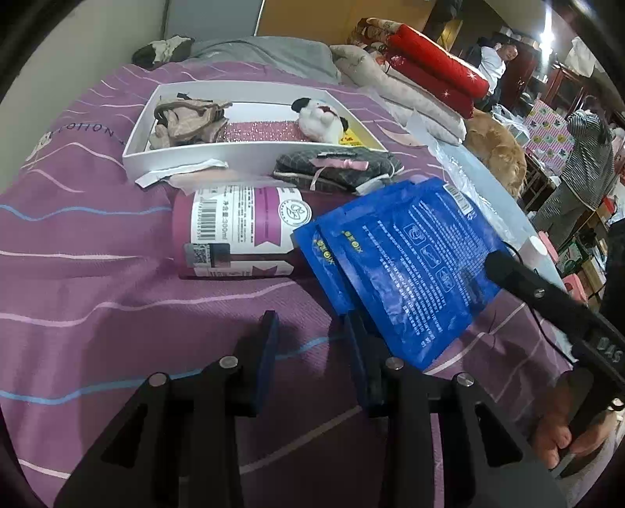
> Compared with pixel x=345, y=321, is pixel x=417, y=140 farther from the camera?
yes
> Guess how far pixel x=320, y=351 is from the lens. (in centimetres)
11.6 centimeters
> Hey, which is nearer the camera, pixel x=186, y=261 or pixel x=222, y=149?
pixel x=186, y=261
> i need the depth for pixel x=245, y=102
(in centimetres)
29.9 centimeters
> What depth would a depth sensor at the camera report for pixel x=283, y=90, in centimetres?
30.2 centimeters
